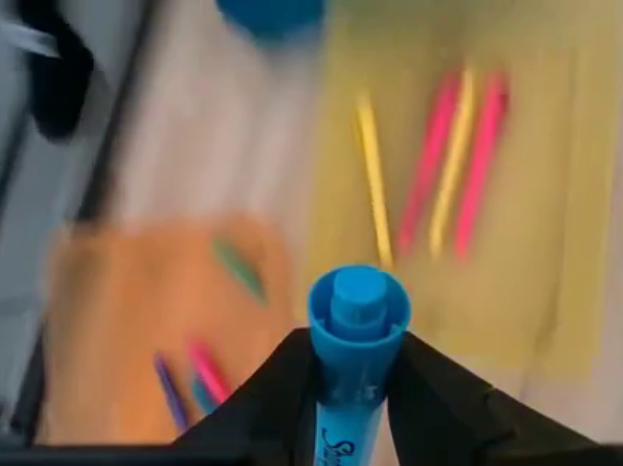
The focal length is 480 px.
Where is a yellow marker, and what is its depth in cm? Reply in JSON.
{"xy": [462, 127], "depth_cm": 35.8}
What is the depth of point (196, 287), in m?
0.415
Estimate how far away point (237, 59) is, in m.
0.418
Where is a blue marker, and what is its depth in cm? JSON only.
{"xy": [360, 305], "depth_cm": 8.1}
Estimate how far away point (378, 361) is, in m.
0.087
